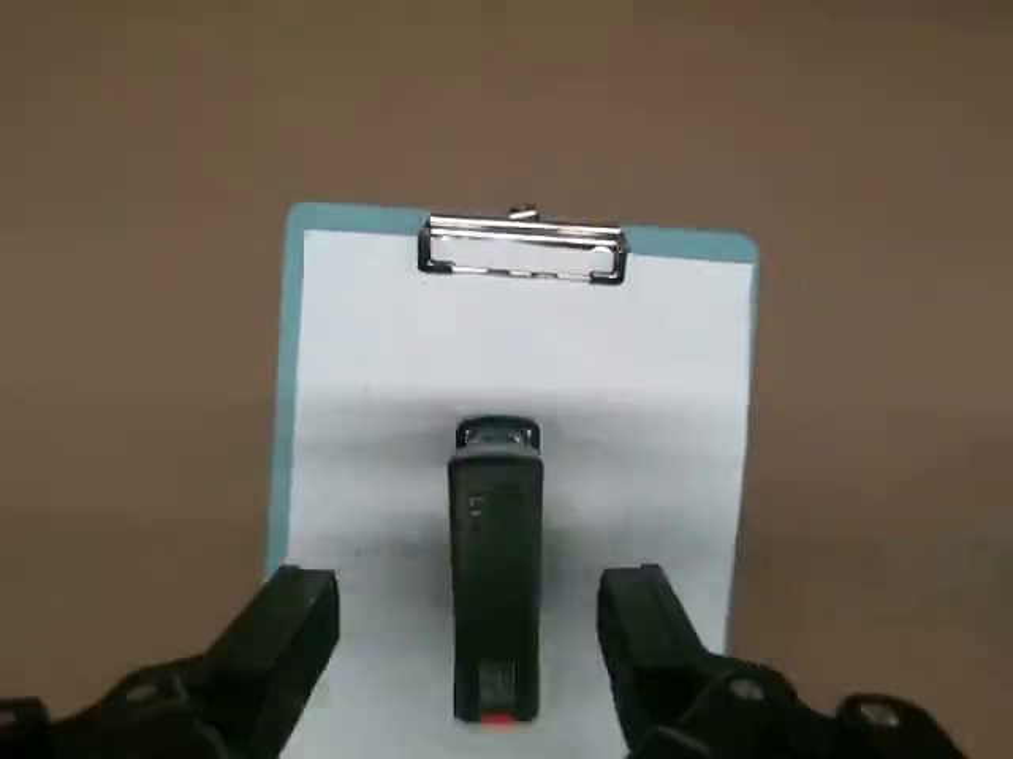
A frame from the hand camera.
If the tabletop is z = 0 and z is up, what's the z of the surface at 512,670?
0.063 m
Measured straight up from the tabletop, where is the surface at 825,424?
0.000 m
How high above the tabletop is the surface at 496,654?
0.066 m
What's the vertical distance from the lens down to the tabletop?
0.289 m
